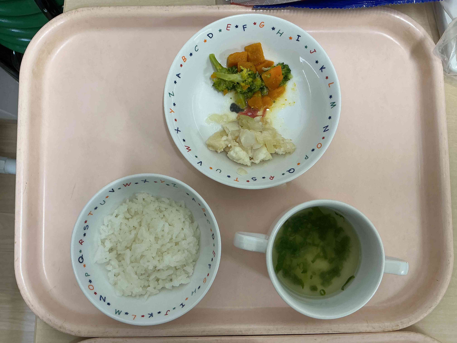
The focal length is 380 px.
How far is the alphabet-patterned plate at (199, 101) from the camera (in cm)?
33.6
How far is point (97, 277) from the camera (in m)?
0.29
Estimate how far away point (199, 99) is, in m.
0.31
